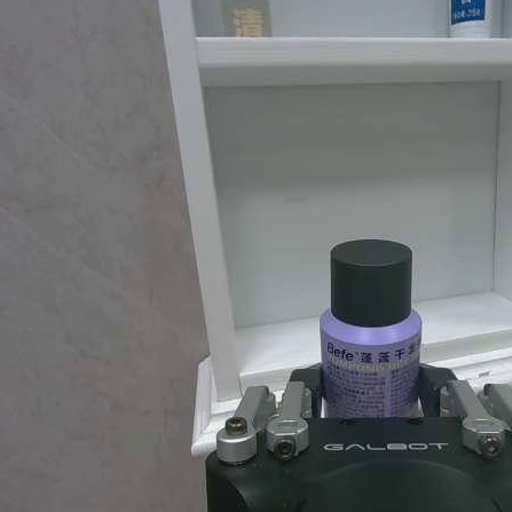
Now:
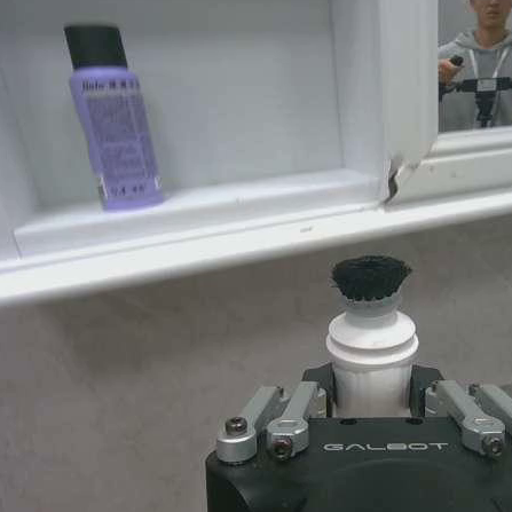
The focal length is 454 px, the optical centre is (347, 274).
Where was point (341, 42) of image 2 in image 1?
[508, 186]
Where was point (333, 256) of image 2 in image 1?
hidden
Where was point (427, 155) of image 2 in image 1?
out of view
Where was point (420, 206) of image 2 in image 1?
out of view
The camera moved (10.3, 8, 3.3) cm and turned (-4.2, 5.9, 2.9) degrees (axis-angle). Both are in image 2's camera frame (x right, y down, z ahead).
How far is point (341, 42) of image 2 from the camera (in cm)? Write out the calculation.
Same point in image 1: (508, 186)
Lens distortion: small
Without the rotation = (508, 186) rotated by (4.2, -5.9, -2.9) degrees = (454, 147)
Disparity in x = 454 - 341 = 113 px
Pixels from centre = 454 - 347 = 107 px
Depth = (focal length · move right - pixels from centre · move ahead) / disparity = (454 · 10.3 - 107 · 3.3) / 113 = (4676.2 - 353.1) / 113 = 4323.1 / 113 = 38.3 cm
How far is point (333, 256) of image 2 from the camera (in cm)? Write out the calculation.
Same point in image 1: hidden, so can't triangulate
Estimated depth ≈ 46.9 cm
